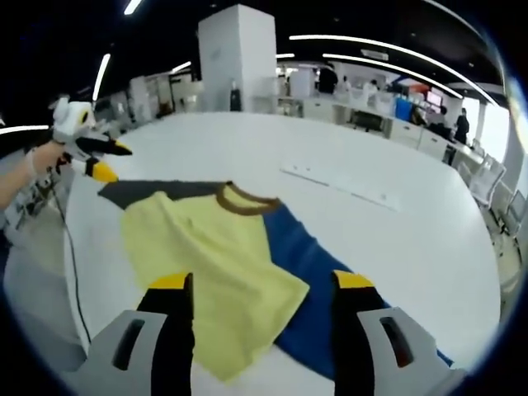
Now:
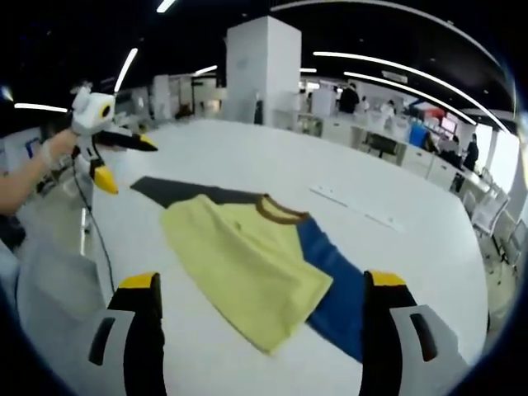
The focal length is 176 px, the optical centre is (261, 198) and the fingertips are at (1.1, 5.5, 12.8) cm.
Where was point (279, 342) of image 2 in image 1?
[240, 371]
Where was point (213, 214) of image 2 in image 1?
[165, 213]
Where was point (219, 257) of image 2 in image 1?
[170, 263]
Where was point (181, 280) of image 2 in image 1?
[134, 291]
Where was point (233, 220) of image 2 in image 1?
[185, 217]
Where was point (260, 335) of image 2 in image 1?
[218, 361]
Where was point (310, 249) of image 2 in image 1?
[280, 245]
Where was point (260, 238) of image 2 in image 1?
[213, 236]
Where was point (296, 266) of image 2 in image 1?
[257, 271]
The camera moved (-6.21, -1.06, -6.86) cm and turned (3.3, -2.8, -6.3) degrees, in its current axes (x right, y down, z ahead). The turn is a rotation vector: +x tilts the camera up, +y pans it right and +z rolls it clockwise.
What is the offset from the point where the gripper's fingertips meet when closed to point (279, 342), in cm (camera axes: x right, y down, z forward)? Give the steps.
Same point in image 1: (240, 371)
Lens distortion: too large to triangulate
Depth ≈ 17.2 cm
Right of the camera ≈ 2.4 cm
Down from the camera ≈ 18.9 cm
Offset = (right, down, depth) - fingertips = (2.4, 18.9, 17.2) - (1.1, 5.5, 12.8) = (1.3, 13.4, 4.4) cm
Between the fingers? no
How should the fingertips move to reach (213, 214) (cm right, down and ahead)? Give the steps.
Same point in image 1: (165, 213)
Lens distortion: too large to triangulate
Depth ≈ 35.9 cm
Right of the camera ≈ -10.2 cm
Down from the camera ≈ 3.4 cm
Offset = (right, down, depth) - fingertips = (-10.2, 3.4, 35.9) - (1.1, 5.5, 12.8) = (-11.3, -2.1, 23.1) cm
Between the fingers? no
